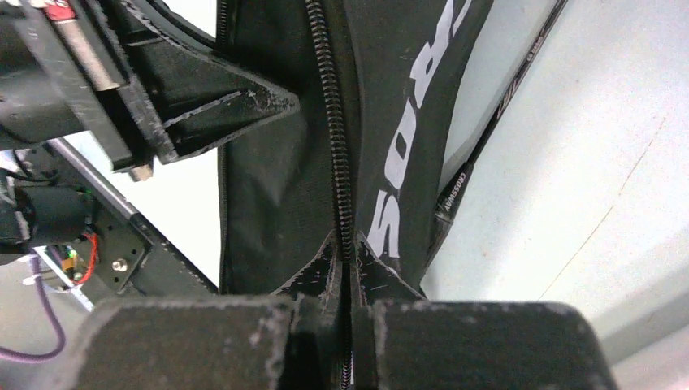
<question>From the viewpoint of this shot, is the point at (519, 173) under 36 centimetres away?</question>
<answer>Yes</answer>
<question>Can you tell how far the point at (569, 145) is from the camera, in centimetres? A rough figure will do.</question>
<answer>From where the picture was taken, the point at (569, 145) is about 27 centimetres away.</answer>
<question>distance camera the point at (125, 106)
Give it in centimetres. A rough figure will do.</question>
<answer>The z-distance from the camera to the point at (125, 106) is 16 centimetres.</answer>
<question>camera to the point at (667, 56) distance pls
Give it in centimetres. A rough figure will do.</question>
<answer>The point at (667, 56) appears at a camera distance of 25 centimetres.</answer>
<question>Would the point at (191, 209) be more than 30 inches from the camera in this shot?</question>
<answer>No</answer>
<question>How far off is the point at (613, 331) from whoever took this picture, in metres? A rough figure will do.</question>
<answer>The depth of the point at (613, 331) is 0.27 metres.</answer>
